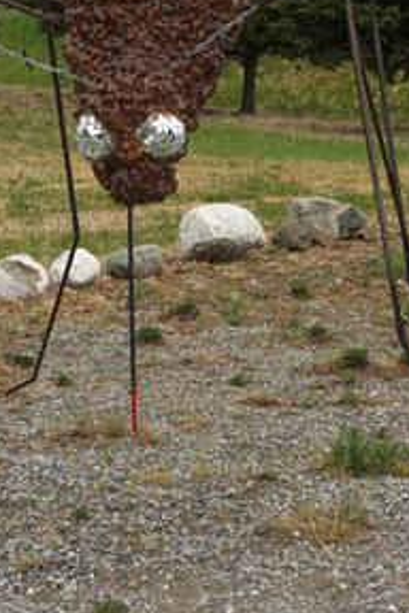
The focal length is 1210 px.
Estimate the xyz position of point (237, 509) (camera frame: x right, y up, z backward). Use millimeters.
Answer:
(125, -783, -4824)

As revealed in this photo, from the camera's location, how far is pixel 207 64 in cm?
395

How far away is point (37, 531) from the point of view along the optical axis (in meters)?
4.61

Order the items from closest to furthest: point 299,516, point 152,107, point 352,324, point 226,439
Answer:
1. point 152,107
2. point 299,516
3. point 226,439
4. point 352,324

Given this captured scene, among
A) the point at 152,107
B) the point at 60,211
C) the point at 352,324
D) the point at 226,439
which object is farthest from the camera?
the point at 60,211

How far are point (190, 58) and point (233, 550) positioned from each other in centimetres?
176

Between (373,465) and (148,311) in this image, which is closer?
(373,465)

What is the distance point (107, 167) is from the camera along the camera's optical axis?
385 cm

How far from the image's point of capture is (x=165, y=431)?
5844mm

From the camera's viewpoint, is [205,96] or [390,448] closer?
[205,96]

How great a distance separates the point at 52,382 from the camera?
671cm

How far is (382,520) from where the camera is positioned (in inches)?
186

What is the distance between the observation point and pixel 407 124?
25.7 metres

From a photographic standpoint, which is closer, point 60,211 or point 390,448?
point 390,448

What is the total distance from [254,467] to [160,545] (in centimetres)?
94

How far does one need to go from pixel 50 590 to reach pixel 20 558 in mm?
285

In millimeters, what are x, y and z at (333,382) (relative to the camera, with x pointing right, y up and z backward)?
(708, -410, -6806)

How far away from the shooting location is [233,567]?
4287mm

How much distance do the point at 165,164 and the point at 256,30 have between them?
68.7 ft

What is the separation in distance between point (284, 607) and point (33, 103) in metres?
22.9

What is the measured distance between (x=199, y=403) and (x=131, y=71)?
2851 millimetres

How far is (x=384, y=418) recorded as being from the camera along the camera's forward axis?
242 inches

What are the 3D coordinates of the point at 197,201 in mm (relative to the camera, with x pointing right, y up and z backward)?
(-85, 1190, -13629)
